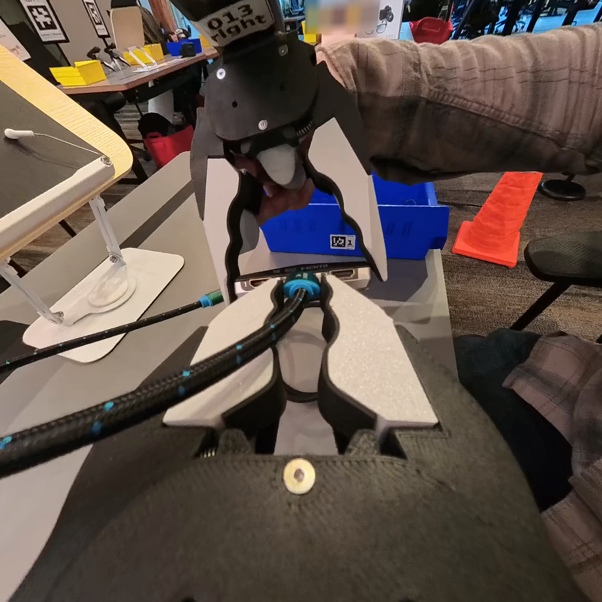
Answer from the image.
> I'm trying to figure out if the orange cone located at column 495, row 221 or the laptop stand located at column 97, row 293 is closer to the camera. Which?
the laptop stand
> Who is nearer to the camera, the green plug located at column 212, row 298 or the chair located at column 567, row 257?
the green plug
> From where this photo was taken, how far away is the blue bin located at column 407, row 228? No need to be exact. Say it as you would aloud.
thirty-seven centimetres
> Estimate how far the laptop stand located at column 97, row 293 lies from the orange cone located at column 495, row 221 in the physical scene. No need to be exact. Say it as you would aloud.
one hundred fifty-eight centimetres
> Check whether the distance from the camera to point column 489, row 1 is below 900 centimetres. Return a boolean.
true
> Estimate the distance from the camera to point column 165, row 145. No need to be exact. Say it as you would aloud.
two hundred forty-one centimetres
> What is the direct line distance between the green plug located at column 212, row 298 and the chair located at column 567, row 257? No need to be exact. Say it as you would aloud.
forty centimetres
